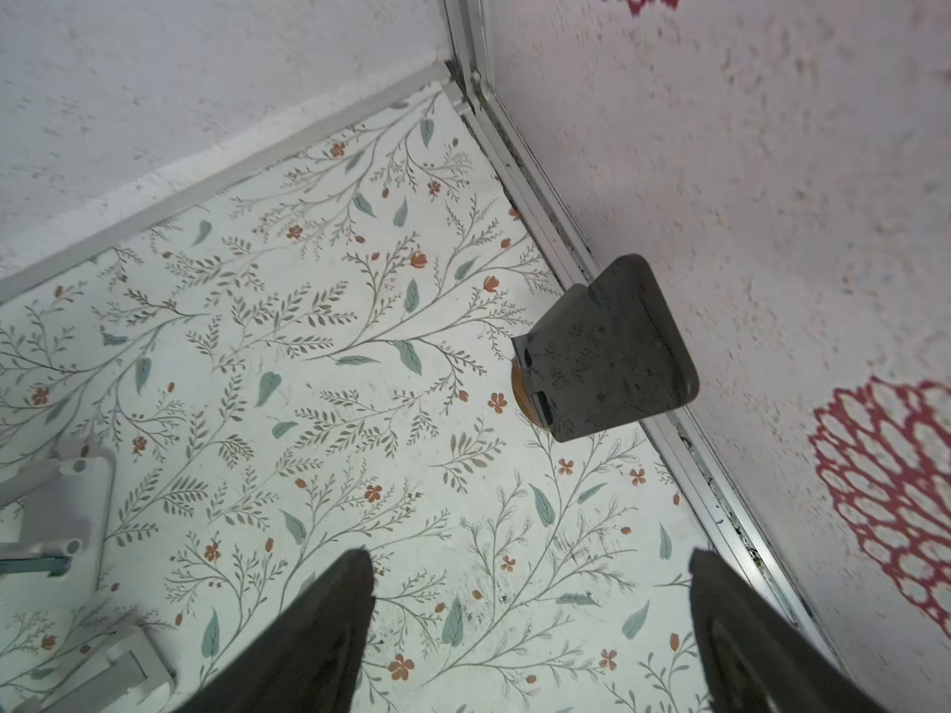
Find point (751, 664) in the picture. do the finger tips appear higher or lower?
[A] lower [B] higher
[B] higher
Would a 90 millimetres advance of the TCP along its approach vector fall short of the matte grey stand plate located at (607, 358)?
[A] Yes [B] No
[A] Yes
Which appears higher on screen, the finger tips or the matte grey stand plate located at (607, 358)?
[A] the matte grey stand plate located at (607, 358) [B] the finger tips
[A] the matte grey stand plate located at (607, 358)
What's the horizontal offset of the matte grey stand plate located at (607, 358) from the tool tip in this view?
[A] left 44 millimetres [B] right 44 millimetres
[B] right 44 millimetres
